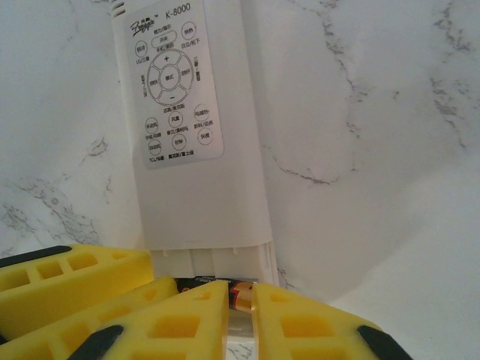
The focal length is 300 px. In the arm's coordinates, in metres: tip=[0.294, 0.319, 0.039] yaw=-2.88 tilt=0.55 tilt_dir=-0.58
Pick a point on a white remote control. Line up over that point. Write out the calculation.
White remote control: at (182, 49)
Going straight down, the gripper lands at: (249, 288)
Offset right in the image ~ -0.026 m
Offset up in the image ~ 0.084 m
Image right, in the arm's axes = (cos(yaw), sin(yaw)) = (cos(-2.88), sin(-2.88)) = (-0.966, -0.259)
Image up, in the arm's axes = (-sin(yaw), cos(yaw)) = (0.259, -0.966)
Move = offset right * image right + offset up * image up = -0.026 * (-0.966, -0.259) + 0.084 * (0.259, -0.966) = (0.047, -0.074) m
New position = tip + move = (0.294, 0.319) + (0.047, -0.074) = (0.341, 0.245) m
Length of the move = sqrt(0.047**2 + (-0.074)**2) = 0.088 m
Lined up before the move (within 0.02 m)? 0.088 >= 0.02, so no
